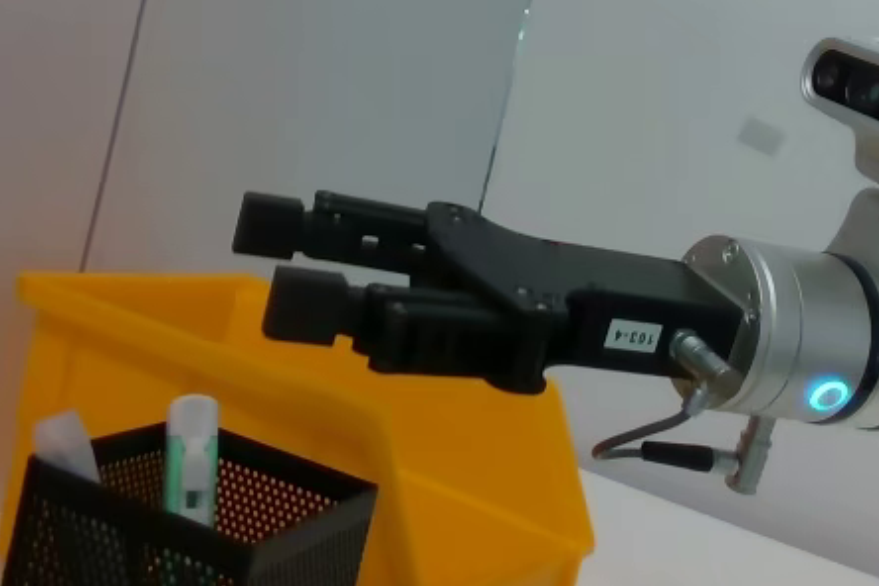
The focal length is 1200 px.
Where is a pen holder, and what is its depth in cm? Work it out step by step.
Location: (97, 555)
Edges: (16, 524), (369, 524)
Span in pixels = 369 − 16 = 353 px
Real span ≈ 9.4 cm
Distance from the camera = focal length × real span ÷ span in pixels = 1200 × 9.4 ÷ 353 = 32.0 cm
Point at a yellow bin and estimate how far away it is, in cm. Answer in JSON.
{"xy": [482, 537], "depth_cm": 51.7}
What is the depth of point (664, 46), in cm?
88.2
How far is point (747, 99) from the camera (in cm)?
85.8
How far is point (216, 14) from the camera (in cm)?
60.8
